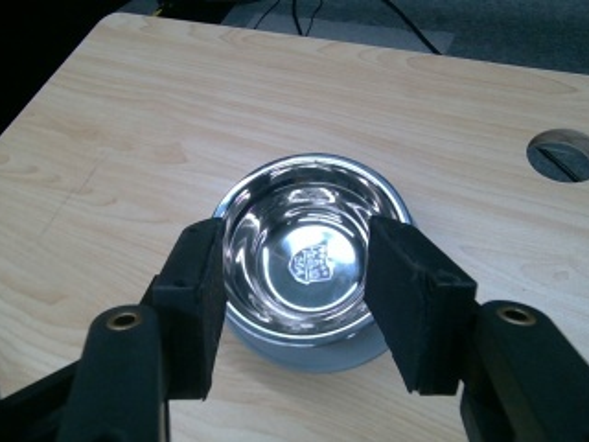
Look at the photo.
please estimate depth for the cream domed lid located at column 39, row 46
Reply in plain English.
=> I can't see the cream domed lid here.
Estimate how far from the lens the surface at column 299, row 120 is. Reply in plain English.
=> That's 14.8 in.
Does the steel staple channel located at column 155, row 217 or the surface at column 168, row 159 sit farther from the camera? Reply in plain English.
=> I can't spot any steel staple channel.
Locate a shiny steel bowl with one point.
=> column 308, row 249
